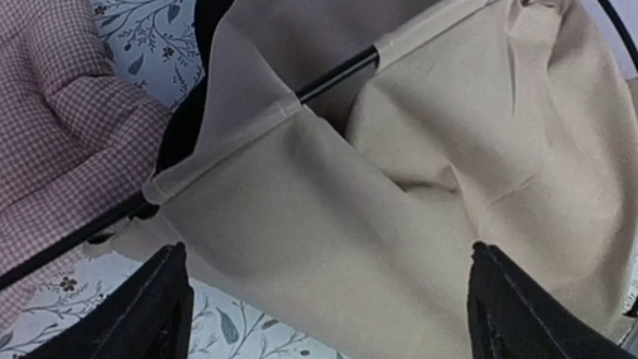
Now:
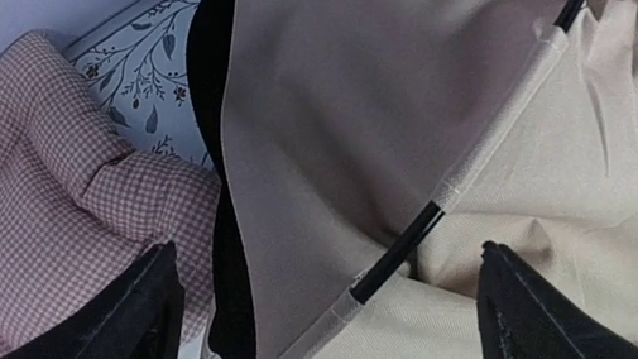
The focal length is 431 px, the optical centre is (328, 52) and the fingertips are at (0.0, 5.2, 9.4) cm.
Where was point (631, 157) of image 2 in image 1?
[536, 112]
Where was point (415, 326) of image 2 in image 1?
[332, 172]
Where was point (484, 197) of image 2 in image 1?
[407, 79]
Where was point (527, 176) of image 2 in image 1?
[444, 80]
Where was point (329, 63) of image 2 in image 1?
[312, 10]
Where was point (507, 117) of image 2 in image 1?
[433, 15]
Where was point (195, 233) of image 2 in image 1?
[142, 151]
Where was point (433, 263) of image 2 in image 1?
[357, 138]
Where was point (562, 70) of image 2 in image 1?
[487, 14]
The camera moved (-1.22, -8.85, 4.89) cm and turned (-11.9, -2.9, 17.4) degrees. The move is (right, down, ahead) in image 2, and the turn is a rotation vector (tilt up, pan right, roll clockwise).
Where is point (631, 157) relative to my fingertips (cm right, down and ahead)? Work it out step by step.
Match in image 1: (536, 112)
Lens distortion: too large to triangulate
Estimated depth ≈ 15.0 cm
Right of the camera ≈ 13.0 cm
Down from the camera ≈ 4.5 cm
From the fingertips = (right, down, depth) - fingertips = (13.0, 4.5, 15.0) - (0.0, 5.2, 9.4) = (13.0, -0.7, 5.6) cm
Would closing now pinch that exact spot? no
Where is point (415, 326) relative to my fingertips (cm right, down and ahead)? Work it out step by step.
Match in image 1: (332, 172)
Lens distortion: too large to triangulate
Estimated depth ≈ 13.2 cm
Right of the camera ≈ 3.1 cm
Down from the camera ≈ 9.9 cm
From the fingertips = (right, down, depth) - fingertips = (3.1, 9.9, 13.2) - (0.0, 5.2, 9.4) = (3.1, 4.7, 3.8) cm
Would closing now pinch that exact spot? no
